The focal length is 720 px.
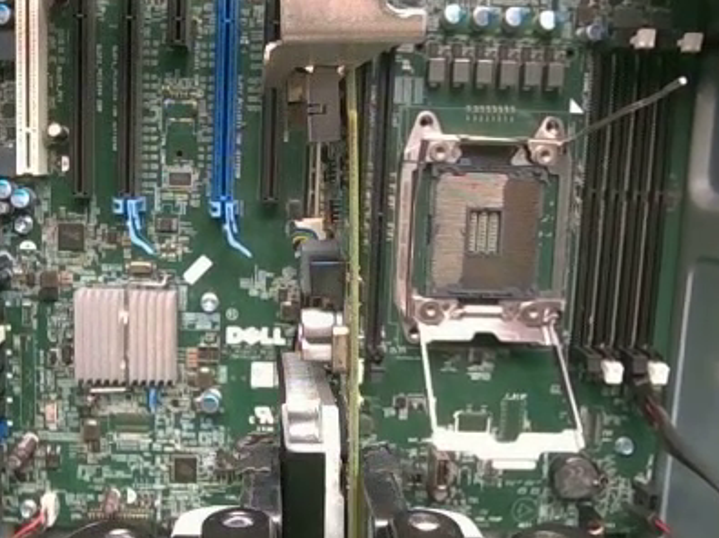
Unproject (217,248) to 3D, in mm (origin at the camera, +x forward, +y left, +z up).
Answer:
(313, 63, 9)

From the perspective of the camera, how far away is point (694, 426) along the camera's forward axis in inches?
13.20

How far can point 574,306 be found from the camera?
340 millimetres

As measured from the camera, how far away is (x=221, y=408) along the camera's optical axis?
1.061 ft

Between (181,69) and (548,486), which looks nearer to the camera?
(181,69)

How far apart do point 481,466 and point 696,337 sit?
11.1 centimetres

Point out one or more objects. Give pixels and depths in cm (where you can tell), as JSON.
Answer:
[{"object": "green motherboard", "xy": [151, 171], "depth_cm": 30.5}, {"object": "ribbed silver heatsink", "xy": [124, 335], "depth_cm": 30.9}, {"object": "silver-grey metal bracket", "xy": [350, 29]}, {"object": "gpu", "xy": [308, 498]}]

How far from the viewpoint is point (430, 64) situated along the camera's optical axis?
313 millimetres

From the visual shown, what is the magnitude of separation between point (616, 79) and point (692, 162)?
52mm

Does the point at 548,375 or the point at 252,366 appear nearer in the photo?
the point at 252,366

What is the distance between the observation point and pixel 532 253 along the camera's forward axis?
334 millimetres

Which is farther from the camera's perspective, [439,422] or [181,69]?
[439,422]

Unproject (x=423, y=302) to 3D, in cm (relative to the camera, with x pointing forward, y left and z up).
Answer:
(32.6, -2.8, -1.5)

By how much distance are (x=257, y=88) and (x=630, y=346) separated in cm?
20.5

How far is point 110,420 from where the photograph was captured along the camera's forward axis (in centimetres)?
31.7

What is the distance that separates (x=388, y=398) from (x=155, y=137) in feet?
0.519

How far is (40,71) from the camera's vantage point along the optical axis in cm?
28.4

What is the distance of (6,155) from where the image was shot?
0.291 meters
